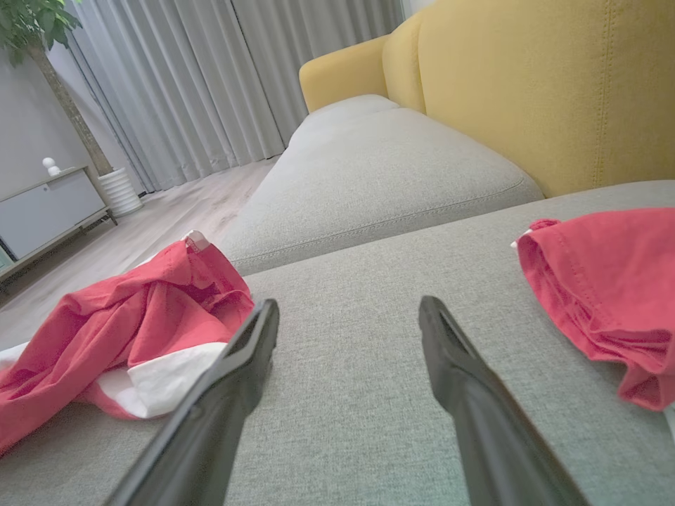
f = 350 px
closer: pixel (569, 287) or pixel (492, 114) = Pixel (569, 287).
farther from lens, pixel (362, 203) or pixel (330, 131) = Pixel (330, 131).
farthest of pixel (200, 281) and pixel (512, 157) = Pixel (512, 157).
